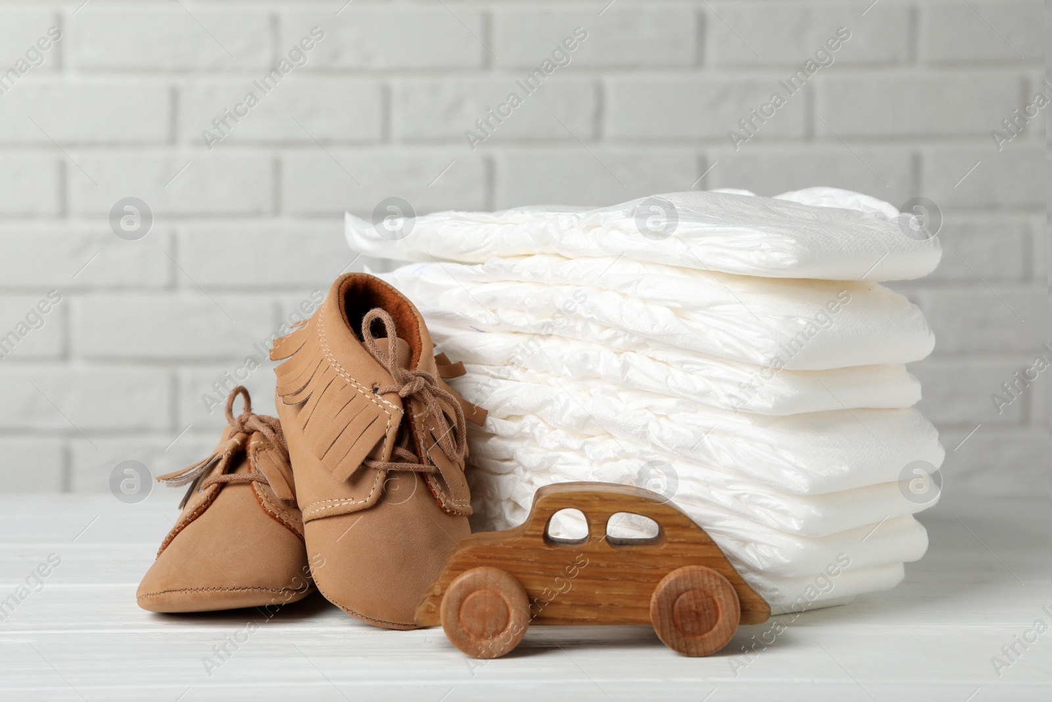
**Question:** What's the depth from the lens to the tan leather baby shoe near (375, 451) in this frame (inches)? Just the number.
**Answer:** 15.4

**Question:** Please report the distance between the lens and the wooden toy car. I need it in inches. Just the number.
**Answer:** 14.6

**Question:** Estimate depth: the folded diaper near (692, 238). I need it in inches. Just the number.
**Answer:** 15.2

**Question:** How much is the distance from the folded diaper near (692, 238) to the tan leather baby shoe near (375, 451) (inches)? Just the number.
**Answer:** 4.7

